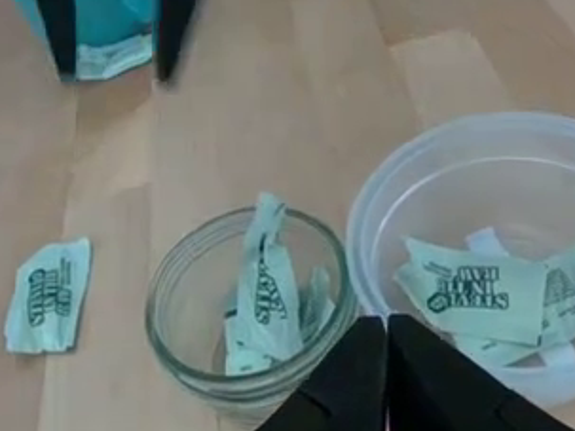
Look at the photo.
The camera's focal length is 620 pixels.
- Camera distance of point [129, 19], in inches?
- 15.8 inches
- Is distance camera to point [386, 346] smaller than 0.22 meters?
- Yes
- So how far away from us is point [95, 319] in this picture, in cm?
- 27.4 centimeters
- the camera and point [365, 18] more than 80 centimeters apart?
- No
